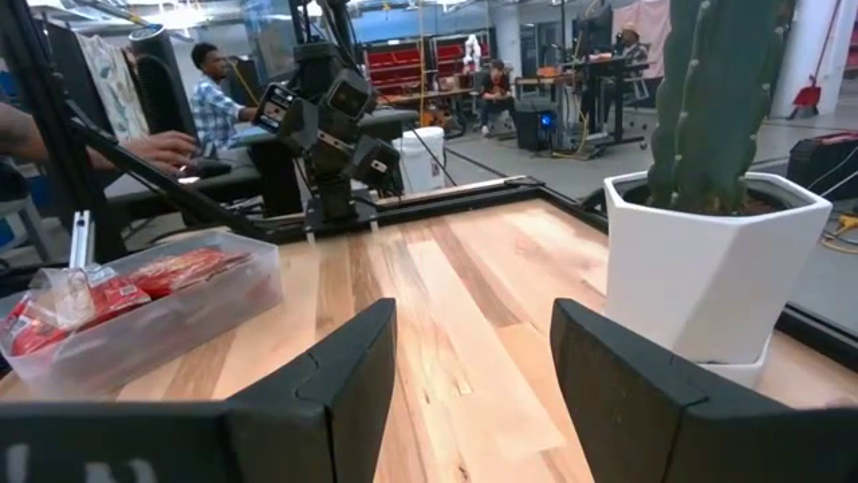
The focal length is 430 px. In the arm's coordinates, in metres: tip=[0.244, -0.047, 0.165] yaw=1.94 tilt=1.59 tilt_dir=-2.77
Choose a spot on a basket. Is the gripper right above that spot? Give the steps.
Basket: pixel (160, 319)
Where the gripper would land: below the picture
Error right in the picture ~ -0.304 m
Error up in the picture ~ 0.287 m
Picture right, in the arm's axes = (cos(yaw), sin(yaw)) = (cos(1.94), sin(1.94)) = (-0.361, 0.933)
Picture up, in the arm's axes = (-sin(yaw), cos(yaw)) = (-0.933, -0.361)
Move = error right * picture right + error up * picture up = -0.304 * (-0.361, 0.933) + 0.287 * (-0.933, -0.361) = (-0.158, -0.387) m
Target = tip + move = (0.244, -0.047) + (-0.158, -0.387) = (0.086, -0.434) m
Length of the move = sqrt((-0.158)**2 + (-0.387)**2) = 0.418 m
Lined up (within 0.02 m)? 0.418 >= 0.02, so no
